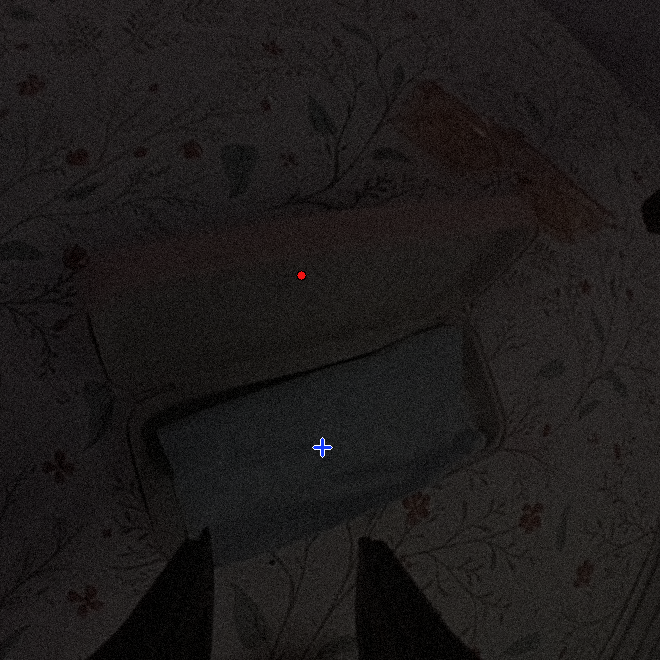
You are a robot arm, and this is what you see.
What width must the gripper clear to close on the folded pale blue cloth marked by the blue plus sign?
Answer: 6.0 cm
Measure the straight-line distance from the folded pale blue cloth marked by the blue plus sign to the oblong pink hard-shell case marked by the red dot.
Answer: 8.2 cm
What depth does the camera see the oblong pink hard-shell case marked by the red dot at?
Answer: 13.8 cm
